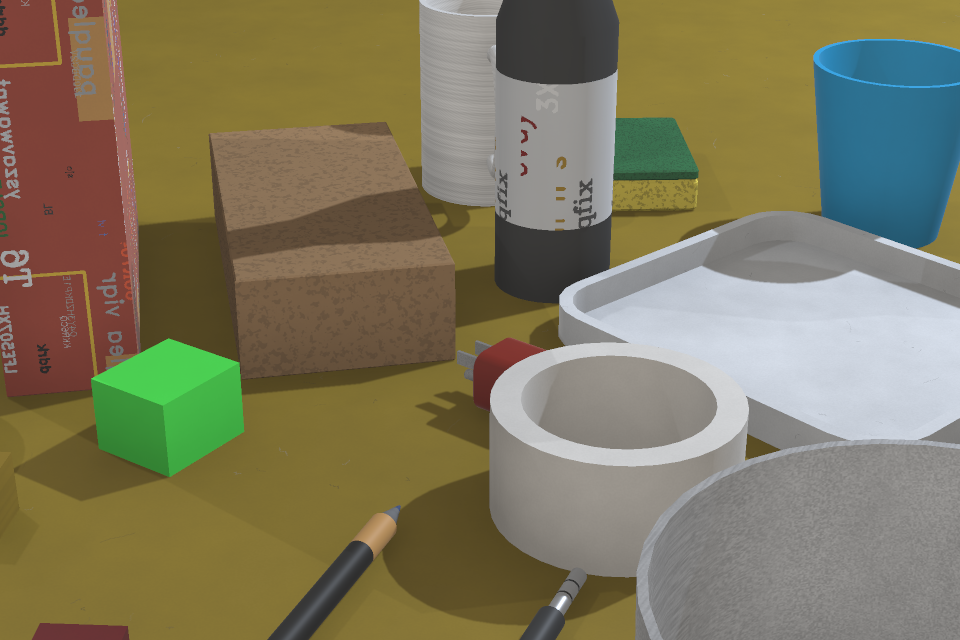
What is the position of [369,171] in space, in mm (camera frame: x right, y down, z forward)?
(-58, -78, 849)

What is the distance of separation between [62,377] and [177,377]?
3.26 inches

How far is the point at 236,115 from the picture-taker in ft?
3.57

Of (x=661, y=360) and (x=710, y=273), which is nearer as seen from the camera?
(x=661, y=360)

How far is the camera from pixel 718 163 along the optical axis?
3.299 feet

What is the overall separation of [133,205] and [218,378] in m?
0.21

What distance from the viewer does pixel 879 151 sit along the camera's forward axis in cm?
85.2

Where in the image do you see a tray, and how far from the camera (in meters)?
[795,325], 0.791 meters

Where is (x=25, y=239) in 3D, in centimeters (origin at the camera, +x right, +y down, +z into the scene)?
(-19.6, -3.5, 69.9)

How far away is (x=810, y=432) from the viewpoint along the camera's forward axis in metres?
0.67

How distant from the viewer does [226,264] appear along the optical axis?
806mm

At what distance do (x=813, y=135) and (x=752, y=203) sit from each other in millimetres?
133

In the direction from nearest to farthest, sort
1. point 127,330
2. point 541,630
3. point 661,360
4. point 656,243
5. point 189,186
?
point 541,630 < point 661,360 < point 127,330 < point 656,243 < point 189,186

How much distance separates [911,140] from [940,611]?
37.9cm

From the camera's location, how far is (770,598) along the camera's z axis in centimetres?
51.8

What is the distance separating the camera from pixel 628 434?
26.65 inches

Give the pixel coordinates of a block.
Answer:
(168,406)

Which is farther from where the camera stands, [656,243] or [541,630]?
[656,243]

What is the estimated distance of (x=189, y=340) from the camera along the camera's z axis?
782 millimetres
